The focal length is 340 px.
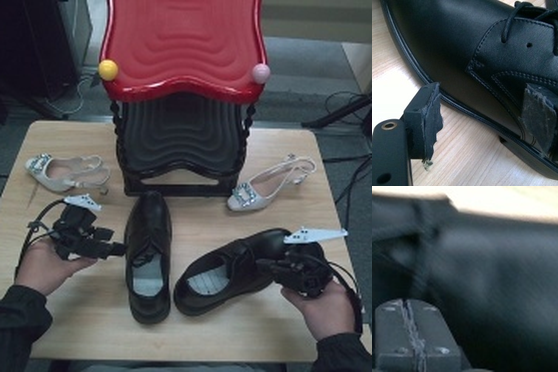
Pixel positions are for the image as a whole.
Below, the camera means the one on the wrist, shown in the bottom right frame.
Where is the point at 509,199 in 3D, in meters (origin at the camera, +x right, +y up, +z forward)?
(0.026, 0.051, 0.233)

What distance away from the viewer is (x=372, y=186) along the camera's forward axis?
245 mm

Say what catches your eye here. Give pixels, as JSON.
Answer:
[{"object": "blurred shoe", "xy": [483, 334]}]

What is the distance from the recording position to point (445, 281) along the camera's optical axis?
101 millimetres

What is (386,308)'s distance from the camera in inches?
3.77

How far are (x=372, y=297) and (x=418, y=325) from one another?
0.060 ft

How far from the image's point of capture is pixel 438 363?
0.259 feet

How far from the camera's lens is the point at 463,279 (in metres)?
0.103

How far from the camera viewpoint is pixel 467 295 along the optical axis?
0.340 ft

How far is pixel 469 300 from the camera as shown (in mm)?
103

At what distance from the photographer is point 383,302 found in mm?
100

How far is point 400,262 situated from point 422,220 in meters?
0.014

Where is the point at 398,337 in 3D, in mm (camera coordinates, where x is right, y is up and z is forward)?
(-17, -15, 84)
